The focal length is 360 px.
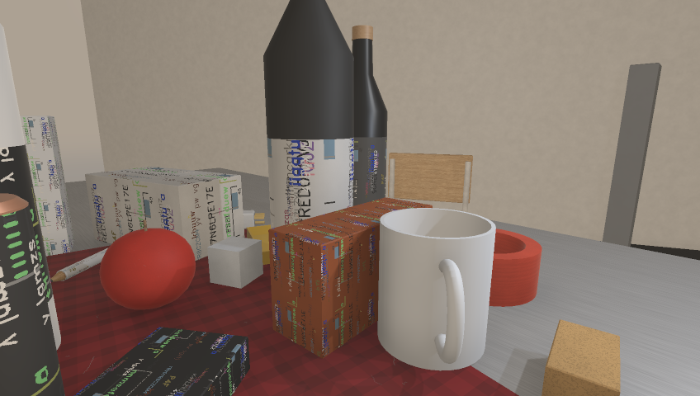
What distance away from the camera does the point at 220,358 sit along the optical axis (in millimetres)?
227

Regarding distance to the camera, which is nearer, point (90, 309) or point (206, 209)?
point (90, 309)

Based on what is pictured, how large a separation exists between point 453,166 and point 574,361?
65.21 inches

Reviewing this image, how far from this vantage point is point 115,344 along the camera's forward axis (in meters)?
0.284

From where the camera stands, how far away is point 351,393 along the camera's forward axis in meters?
0.234

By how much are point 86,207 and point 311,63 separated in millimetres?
662

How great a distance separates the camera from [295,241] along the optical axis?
26.5 cm

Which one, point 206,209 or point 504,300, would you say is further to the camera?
point 206,209

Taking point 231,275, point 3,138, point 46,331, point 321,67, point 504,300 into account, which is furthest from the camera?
point 231,275

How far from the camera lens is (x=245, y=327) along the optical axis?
307 mm

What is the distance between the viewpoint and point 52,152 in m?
0.453

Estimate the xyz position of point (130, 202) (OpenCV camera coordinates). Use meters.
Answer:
(-0.286, 0.006, 0.471)

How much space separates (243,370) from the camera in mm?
246

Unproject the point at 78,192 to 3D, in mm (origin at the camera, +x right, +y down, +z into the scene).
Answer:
(-660, -13, 878)

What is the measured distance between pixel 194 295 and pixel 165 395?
0.578 feet

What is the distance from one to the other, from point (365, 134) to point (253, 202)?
371 mm

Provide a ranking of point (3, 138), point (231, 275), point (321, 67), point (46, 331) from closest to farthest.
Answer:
point (46, 331)
point (3, 138)
point (321, 67)
point (231, 275)

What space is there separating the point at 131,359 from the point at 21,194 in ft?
0.445

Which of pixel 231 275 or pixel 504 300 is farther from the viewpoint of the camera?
pixel 231 275

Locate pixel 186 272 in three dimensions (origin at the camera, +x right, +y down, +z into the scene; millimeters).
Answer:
(-150, 69, 333)

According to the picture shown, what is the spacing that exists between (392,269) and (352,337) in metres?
0.075

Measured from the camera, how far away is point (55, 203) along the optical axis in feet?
1.521

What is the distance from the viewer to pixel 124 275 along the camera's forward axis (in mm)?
302
